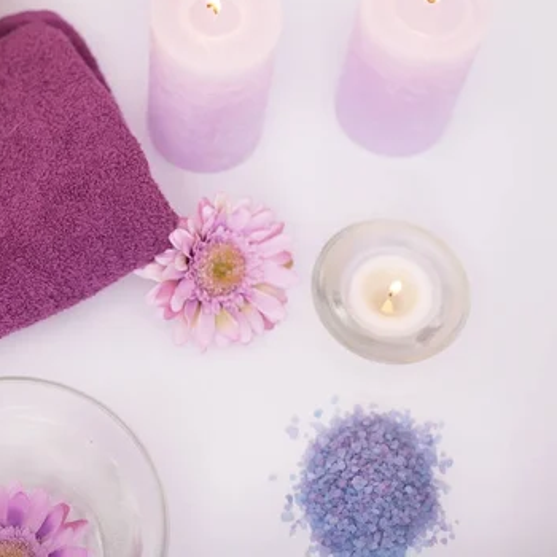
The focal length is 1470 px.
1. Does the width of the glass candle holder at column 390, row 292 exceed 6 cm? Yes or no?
yes
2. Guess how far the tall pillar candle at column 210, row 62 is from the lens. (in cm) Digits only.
77.4
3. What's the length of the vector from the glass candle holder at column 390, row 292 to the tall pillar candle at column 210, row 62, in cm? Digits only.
15.9
